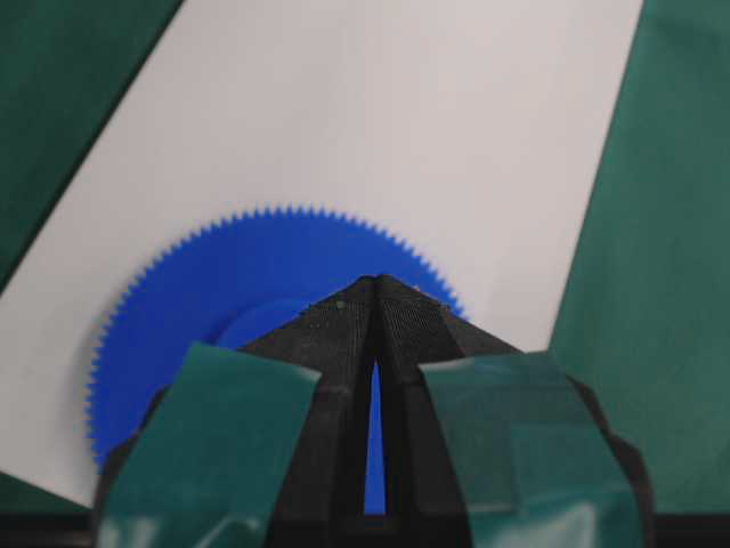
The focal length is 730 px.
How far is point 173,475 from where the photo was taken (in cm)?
6.9

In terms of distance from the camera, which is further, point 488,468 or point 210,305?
point 210,305

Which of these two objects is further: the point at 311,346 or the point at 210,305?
the point at 210,305

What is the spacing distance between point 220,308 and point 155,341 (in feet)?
0.092

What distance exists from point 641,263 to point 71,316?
9.83 inches

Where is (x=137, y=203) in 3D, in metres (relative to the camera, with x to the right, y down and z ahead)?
(-0.095, -0.029, 0.321)

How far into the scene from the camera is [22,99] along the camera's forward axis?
1.141 feet

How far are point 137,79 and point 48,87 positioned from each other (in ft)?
0.143

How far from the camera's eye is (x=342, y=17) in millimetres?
373

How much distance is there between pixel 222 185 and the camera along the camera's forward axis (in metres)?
0.329

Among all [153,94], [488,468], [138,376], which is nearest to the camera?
[488,468]

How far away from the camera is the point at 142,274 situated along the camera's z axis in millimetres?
307

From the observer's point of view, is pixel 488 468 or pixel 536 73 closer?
pixel 488 468

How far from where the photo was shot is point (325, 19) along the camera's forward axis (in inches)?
14.67

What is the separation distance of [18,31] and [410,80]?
198 millimetres

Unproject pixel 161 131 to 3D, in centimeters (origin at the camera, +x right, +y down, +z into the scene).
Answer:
(-8.9, -6.4, 33.9)

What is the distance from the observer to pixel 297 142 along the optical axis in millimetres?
340

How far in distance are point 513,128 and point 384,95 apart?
0.064 m

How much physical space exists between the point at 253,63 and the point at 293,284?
12.7 centimetres

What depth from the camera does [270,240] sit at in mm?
307

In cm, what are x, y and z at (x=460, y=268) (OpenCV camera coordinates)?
(4.7, 0.0, 31.6)

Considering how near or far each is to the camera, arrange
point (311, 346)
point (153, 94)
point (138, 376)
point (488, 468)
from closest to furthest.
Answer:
1. point (488, 468)
2. point (311, 346)
3. point (138, 376)
4. point (153, 94)

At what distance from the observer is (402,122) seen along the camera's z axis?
1.140 feet
